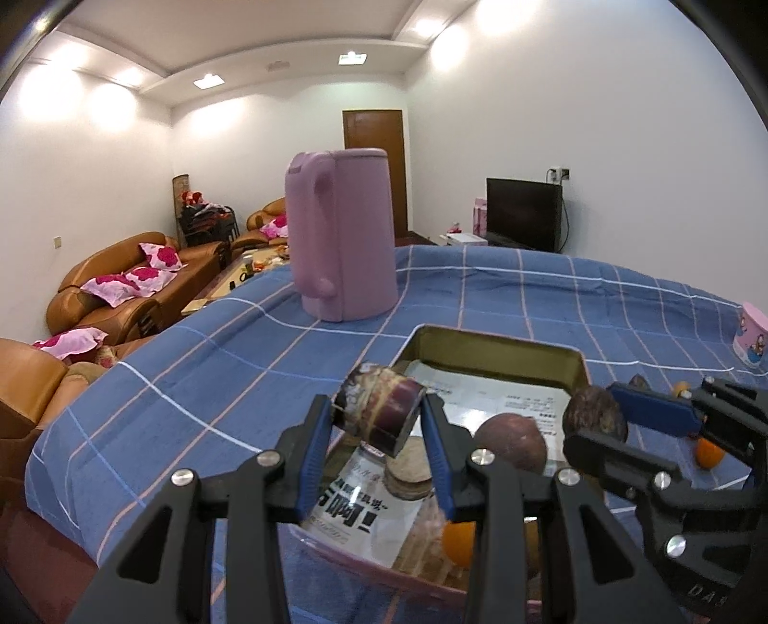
Horizontally in the photo, is the path from the streaked purple-brown fruit at column 513, row 436 to the purple cane stub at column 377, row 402 to the right or to the left?
=> left
Look at the streaked purple-brown fruit at column 513, row 436. Is the tall pink plastic jug farther from the camera than that, or closer?
=> farther
For the orange at column 457, row 536 to reach the tall pink plastic jug, which depth direction relative to the camera is needed: farther or closer?
=> farther
Relative to the orange at column 457, row 536, is the tall pink plastic jug on the left or the right in the image?
=> left
is the purple cane stub narrow enough for a gripper opening of 4.4 centimeters?
=> yes
The tall pink plastic jug is fixed. To meet it, should the purple cane stub go farther from the camera or closer to the camera? Reply with one of those two words.
=> farther
In image coordinates, must the orange at column 457, row 536 move up or down to reach the purple cane stub?
=> up
